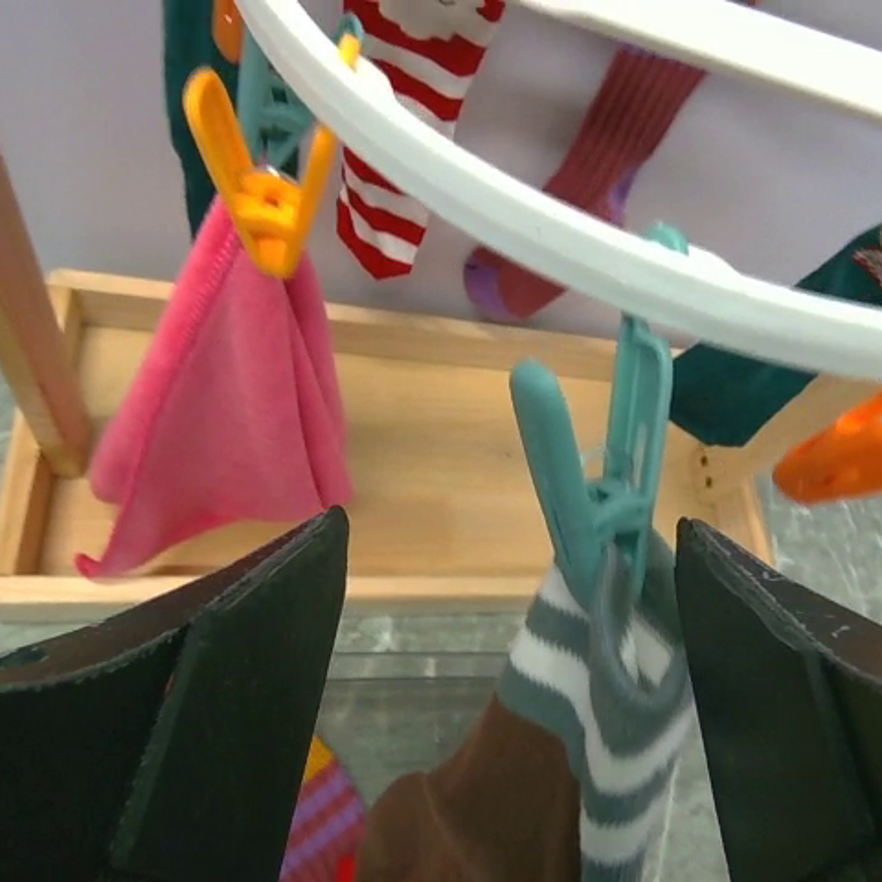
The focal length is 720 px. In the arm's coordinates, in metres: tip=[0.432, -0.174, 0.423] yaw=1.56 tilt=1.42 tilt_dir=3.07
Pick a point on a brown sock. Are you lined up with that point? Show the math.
Brown sock: at (491, 816)
Spot straight below the gripper: (511, 531)
Gap right in the picture ~ 0.020 m, ignoring height (the point only appears left of the landing spot because of the viewpoint)
Gap up in the picture ~ -0.051 m
Picture right, in the arm's axes = (cos(yaw), sin(yaw)) = (cos(1.56), sin(1.56)) = (0.011, 1.000)
Picture up, in the arm's axes = (-sin(yaw), cos(yaw)) = (-1.000, 0.011)
Move = gap right * picture right + gap up * picture up = 0.020 * (0.011, 1.000) + (-0.051) * (-1.000, 0.011) = (0.051, 0.019) m
Goal = tip + move = (0.432, -0.174) + (0.051, 0.019) = (0.483, -0.155) m
Length of the move = sqrt(0.051**2 + 0.019**2) = 0.054 m
Lined up (within 0.02 m)? 0.054 >= 0.02, so no
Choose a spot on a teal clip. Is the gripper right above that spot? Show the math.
Teal clip: at (605, 509)
Spot straight below the gripper: (511, 531)
Gap right in the picture ~ 0.016 m
Gap up in the picture ~ 0.003 m
Picture right, in the arm's axes = (cos(yaw), sin(yaw)) = (cos(1.56), sin(1.56)) = (0.011, 1.000)
Picture up, in the arm's axes = (-sin(yaw), cos(yaw)) = (-1.000, 0.011)
Move = gap right * picture right + gap up * picture up = 0.016 * (0.011, 1.000) + 0.003 * (-1.000, 0.011) = (-0.003, 0.016) m
Goal = tip + move = (0.432, -0.174) + (-0.003, 0.016) = (0.429, -0.158) m
Length of the move = sqrt((-0.003)**2 + 0.016**2) = 0.016 m
Lined up (within 0.02 m)? 0.016 < 0.02, so yes
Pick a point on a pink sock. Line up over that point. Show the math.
Pink sock: at (645, 87)
Spot straight below the gripper: (511, 531)
Gap right in the picture ~ 0.107 m
Gap up in the picture ~ 0.341 m
Picture right, in the arm's axes = (cos(yaw), sin(yaw)) = (cos(1.56), sin(1.56)) = (0.011, 1.000)
Picture up, in the arm's axes = (-sin(yaw), cos(yaw)) = (-1.000, 0.011)
Move = gap right * picture right + gap up * picture up = 0.107 * (0.011, 1.000) + 0.341 * (-1.000, 0.011) = (-0.340, 0.111) m
Goal = tip + move = (0.432, -0.174) + (-0.340, 0.111) = (0.092, -0.063) m
Length of the move = sqrt((-0.340)**2 + 0.111**2) = 0.358 m
Lined up before moving (within 0.02 m)? 0.358 >= 0.02, so no
